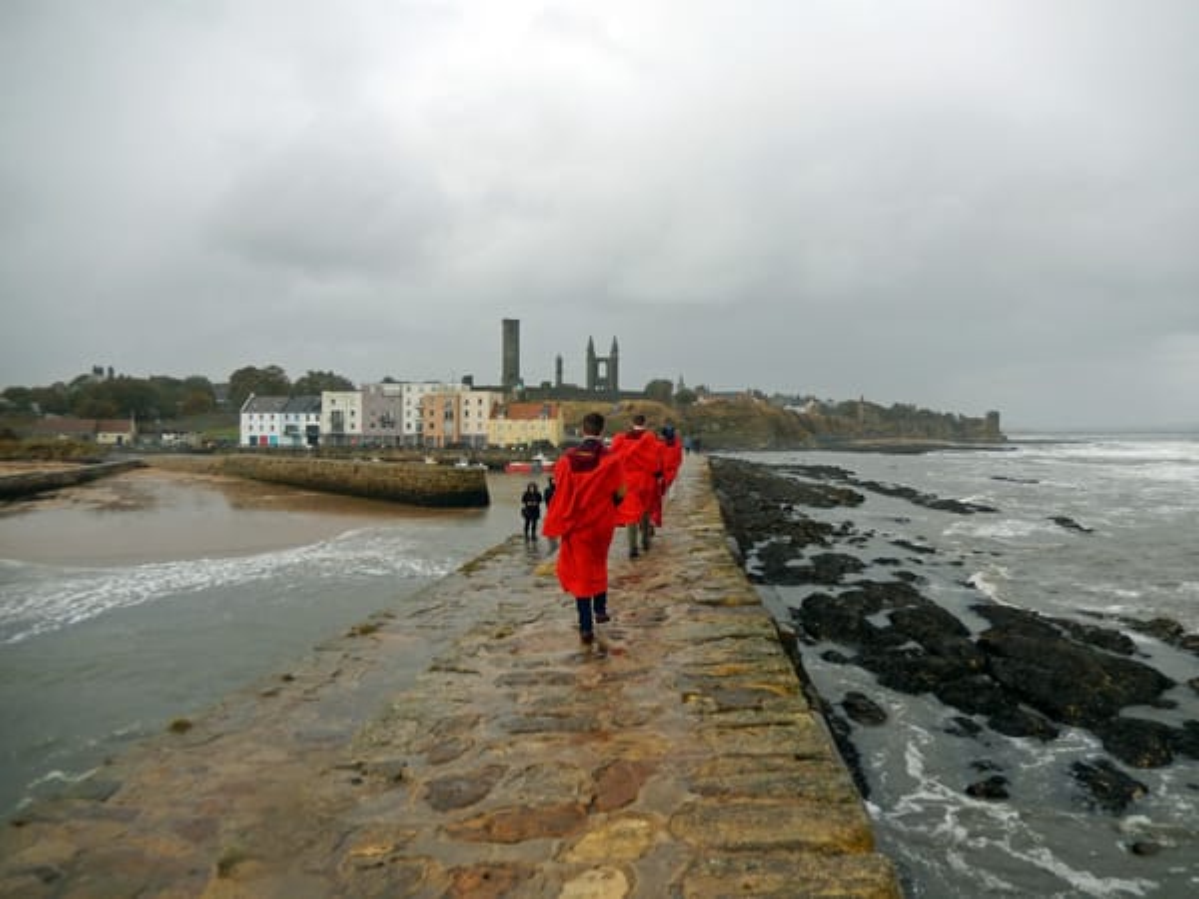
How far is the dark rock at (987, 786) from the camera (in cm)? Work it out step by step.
Edge pixels: (965, 790), (1008, 791)
Real size ≈ 38.1 cm
Size in pixels = √((1008 − 965)² + (791 − 790)²) = 43 px
Focal length ≈ 670 px
Distance from the camera = focal length × real size ÷ size in pixels = 670 × 38.1 ÷ 43 = 593.7 cm
